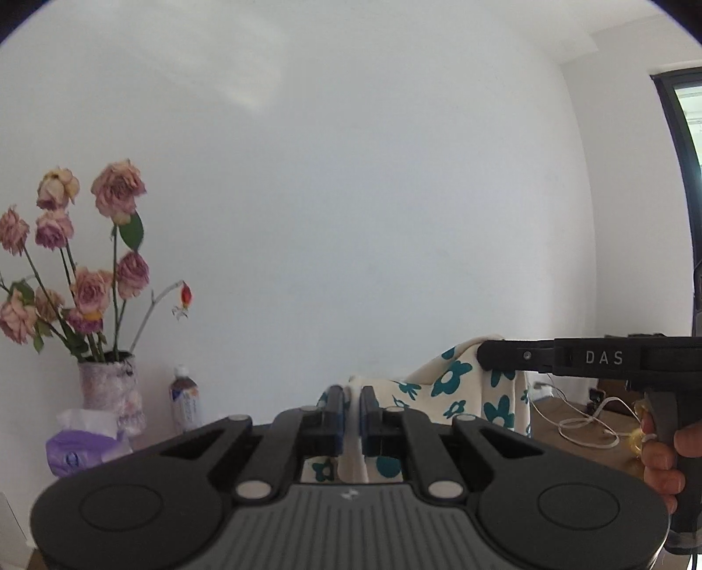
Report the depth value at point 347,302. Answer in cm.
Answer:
about 76.7 centimetres
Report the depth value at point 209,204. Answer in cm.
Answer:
about 61.2 centimetres
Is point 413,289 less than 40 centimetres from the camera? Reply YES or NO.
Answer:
NO
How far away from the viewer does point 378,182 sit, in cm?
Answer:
about 77.7 centimetres
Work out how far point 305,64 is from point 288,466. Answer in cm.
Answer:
about 91.7 centimetres
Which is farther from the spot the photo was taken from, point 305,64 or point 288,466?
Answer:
point 305,64
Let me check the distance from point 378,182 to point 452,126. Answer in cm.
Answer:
about 37.6 centimetres
